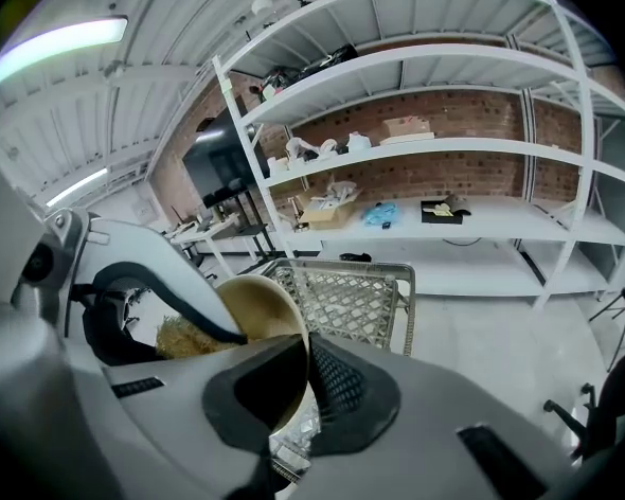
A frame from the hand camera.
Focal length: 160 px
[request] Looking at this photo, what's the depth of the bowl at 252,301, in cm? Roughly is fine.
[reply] 13cm
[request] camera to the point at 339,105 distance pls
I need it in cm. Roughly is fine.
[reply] 91cm
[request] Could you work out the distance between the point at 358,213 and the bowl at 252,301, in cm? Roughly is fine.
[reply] 102cm
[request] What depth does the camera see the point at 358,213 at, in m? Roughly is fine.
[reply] 1.04m
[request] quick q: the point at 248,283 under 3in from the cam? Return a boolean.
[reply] false
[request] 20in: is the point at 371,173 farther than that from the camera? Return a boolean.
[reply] true
